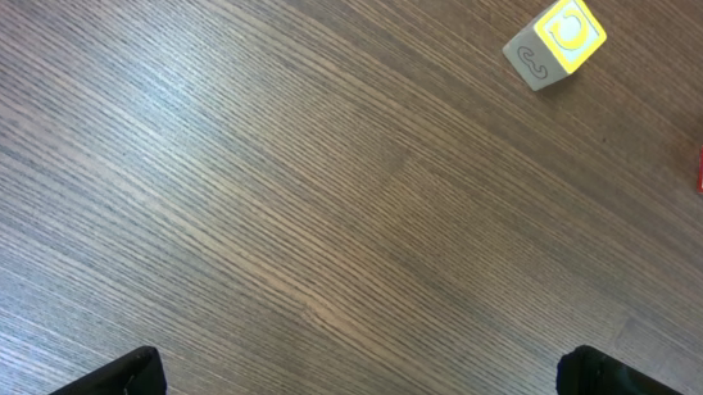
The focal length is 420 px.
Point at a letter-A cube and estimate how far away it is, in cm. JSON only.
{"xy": [549, 49], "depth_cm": 19.8}
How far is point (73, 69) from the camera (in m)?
0.19
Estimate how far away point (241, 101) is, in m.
0.20
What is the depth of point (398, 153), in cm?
21.7
